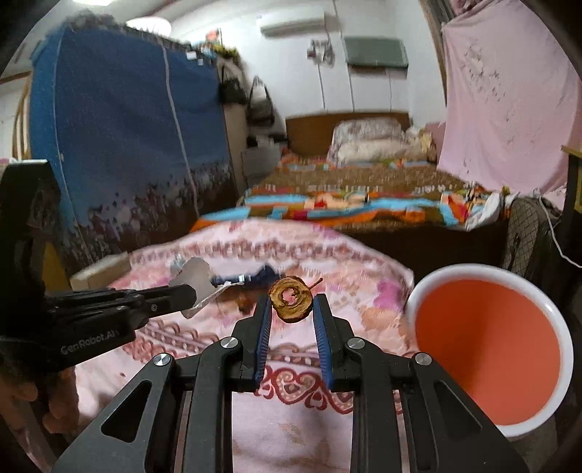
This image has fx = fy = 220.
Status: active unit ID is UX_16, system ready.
Which has more distance from the camera: the spot at x=224, y=243 or the pink floral cloth near x=291, y=429? spot at x=224, y=243
Tell me whether the spot at x=272, y=145 is closer to the camera than the spot at x=153, y=121. Yes or no? no
So how far away from us is the spot at x=159, y=170 in this picture in centimetres? Leave out the unit. 99.0
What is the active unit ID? The active unit ID is UX_16.
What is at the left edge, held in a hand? A black camera
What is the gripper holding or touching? A small round golden-brown object
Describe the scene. A room has a table covered with a pale pink floral cloth in the foreground, with a round orange-and-white item at its right side. Behind it is a bed with patterned bedding and a pillow, with blue fabric hanging on the left and pink fabric on the right. A black camera held by a hand is at the left edge, and dark gripper fingers reach up from the bottom.
